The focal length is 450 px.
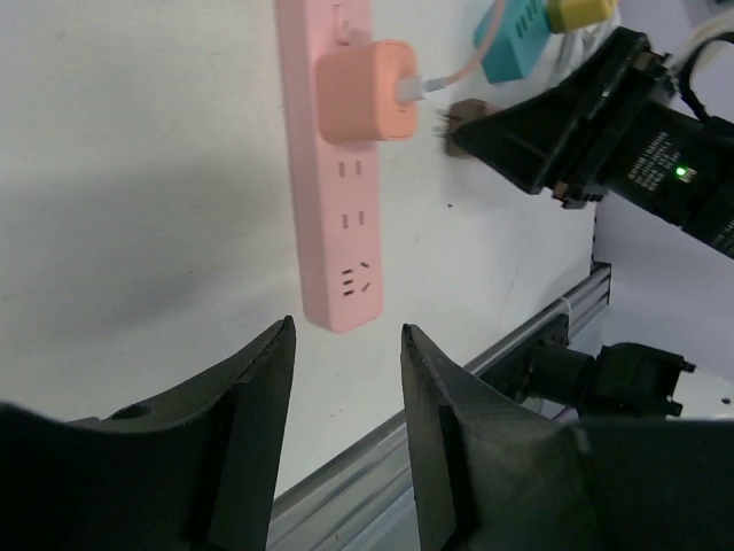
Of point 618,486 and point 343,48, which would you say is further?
point 343,48

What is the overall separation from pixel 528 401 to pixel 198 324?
42.8 cm

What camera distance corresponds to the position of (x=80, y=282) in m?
0.185

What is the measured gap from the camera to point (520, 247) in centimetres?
47.0

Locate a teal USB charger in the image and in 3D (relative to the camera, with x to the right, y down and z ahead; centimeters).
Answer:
(513, 30), at (11.1, -18.7, 33.5)

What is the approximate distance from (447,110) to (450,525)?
32.4 centimetres

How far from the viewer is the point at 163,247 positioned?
0.206 metres

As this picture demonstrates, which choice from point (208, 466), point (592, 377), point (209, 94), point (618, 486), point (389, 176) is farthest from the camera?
point (592, 377)

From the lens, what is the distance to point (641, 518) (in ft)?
0.097

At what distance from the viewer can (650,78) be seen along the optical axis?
0.804 ft

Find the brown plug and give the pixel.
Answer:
(465, 114)

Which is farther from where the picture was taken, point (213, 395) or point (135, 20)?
point (135, 20)

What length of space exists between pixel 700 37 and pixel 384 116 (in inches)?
7.68

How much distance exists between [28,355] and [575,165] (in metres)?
0.301

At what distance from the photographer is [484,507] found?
0.190 ft

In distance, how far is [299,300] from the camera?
0.269 m

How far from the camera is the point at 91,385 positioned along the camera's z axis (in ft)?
0.635

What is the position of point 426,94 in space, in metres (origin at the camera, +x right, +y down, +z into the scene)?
(0.026, -0.078, 0.191)

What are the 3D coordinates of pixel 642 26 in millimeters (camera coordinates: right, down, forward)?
(371, -336, 594)
